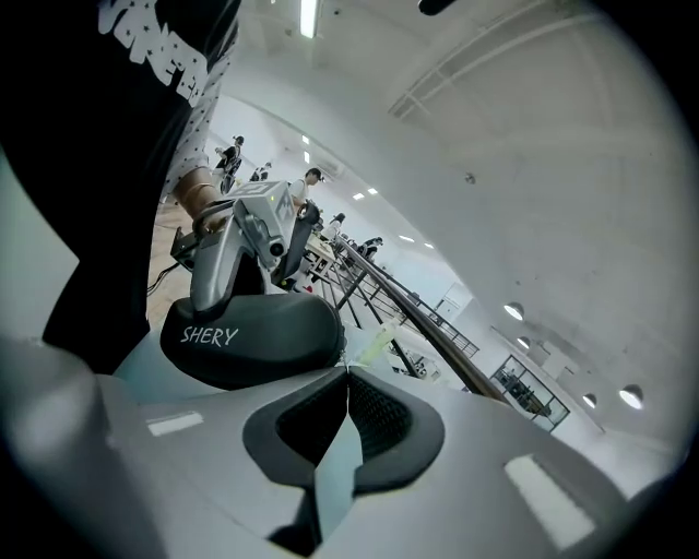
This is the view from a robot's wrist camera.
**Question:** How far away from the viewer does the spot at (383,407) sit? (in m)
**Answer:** 0.070 m.

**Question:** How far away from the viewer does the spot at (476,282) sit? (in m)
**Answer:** 4.029 m.

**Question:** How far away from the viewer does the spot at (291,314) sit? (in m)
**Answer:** 0.096 m.

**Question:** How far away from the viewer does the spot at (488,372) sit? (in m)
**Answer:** 4.876 m.

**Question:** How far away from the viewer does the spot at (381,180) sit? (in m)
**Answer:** 2.984 m.

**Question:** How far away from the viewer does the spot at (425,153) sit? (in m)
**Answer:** 2.392 m.

